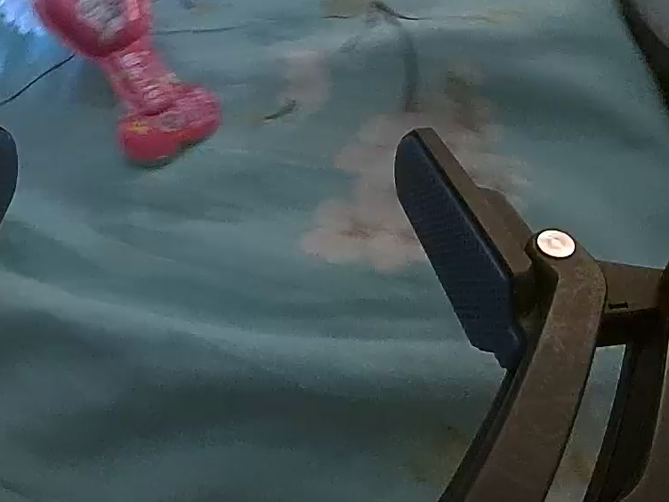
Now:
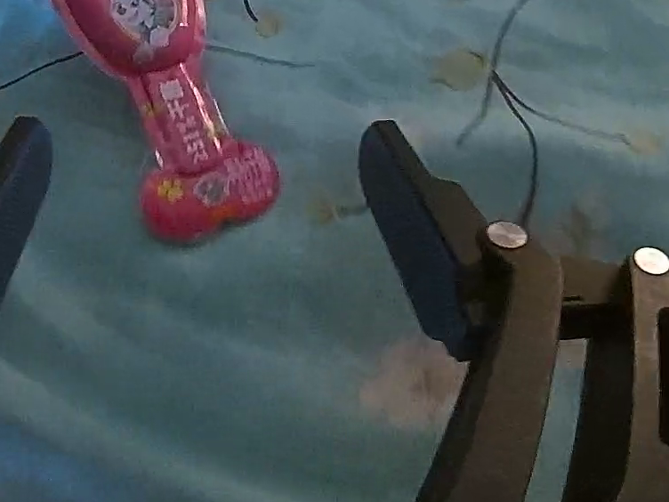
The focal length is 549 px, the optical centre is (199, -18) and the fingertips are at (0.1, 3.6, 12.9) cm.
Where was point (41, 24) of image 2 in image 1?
[37, 43]
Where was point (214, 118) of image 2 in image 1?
[166, 74]
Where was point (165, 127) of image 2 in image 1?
[130, 86]
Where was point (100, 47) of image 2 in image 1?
[76, 41]
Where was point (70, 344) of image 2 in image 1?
[81, 254]
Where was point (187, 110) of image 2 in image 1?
[144, 71]
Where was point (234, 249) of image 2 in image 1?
[193, 160]
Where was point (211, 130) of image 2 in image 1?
[164, 81]
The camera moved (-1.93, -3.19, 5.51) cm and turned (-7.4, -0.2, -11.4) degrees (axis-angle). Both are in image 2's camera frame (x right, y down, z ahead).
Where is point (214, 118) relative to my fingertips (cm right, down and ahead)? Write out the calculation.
Same point in image 1: (166, 74)
Lens distortion: small
With the camera's turn undone = (166, 74) rotated by (7.4, 0.2, 11.4) degrees = (158, -5)
Shift in y = -5 - 118 = -123 px
Pixels from centre = -5 - (-18) = 13 px
Depth = (focal length × move down - pixels from centre × move ahead) / shift = (549 × (-3.19) - 13 × 5.51) / (-123) = (-1751.31 - 71.63) / (-123) = -1822.94 / (-123) = 14.8 cm
Right of the camera = (x - centre x) × depth / focal length = (214 - 199) × 14.8 / 549 = 0.4 cm
Down from the camera = (y - centre y) × depth / focal length = (118 - (-18)) × 14.8 / 549 = 3.7 cm
Offset = (right, down, depth) - fingertips = (0.4, 3.7, 14.8) - (0.1, 3.6, 12.9) = (0.3, 0.1, 1.9) cm
Between the fingers? no
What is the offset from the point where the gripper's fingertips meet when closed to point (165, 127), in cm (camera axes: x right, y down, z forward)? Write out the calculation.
Same point in image 1: (130, 86)
Lens distortion: small
With the camera's turn undone = (130, 86) rotated by (7.4, 0.2, 11.4) degrees = (121, -1)
Shift in y = -1 - 127 = -128 px
Pixels from centre = -1 - (-18) = 17 px
Depth = (focal length × move down - pixels from centre × move ahead) / shift = (549 × (-3.19) - 17 × 5.51) / (-128) = (-1751.31 - 93.67) / (-128) = -1844.98 / (-128) = 14.4 cm
Right of the camera = (x - centre x) × depth / focal length = (165 - 199) × 14.4 / 549 = -0.9 cm
Down from the camera = (y - centre y) × depth / focal length = (127 - (-18)) × 14.4 / 549 = 3.8 cm
Offset = (right, down, depth) - fingertips = (-0.9, 3.8, 14.4) - (0.1, 3.6, 12.9) = (-1.0, 0.2, 1.5) cm
Between the fingers? maybe
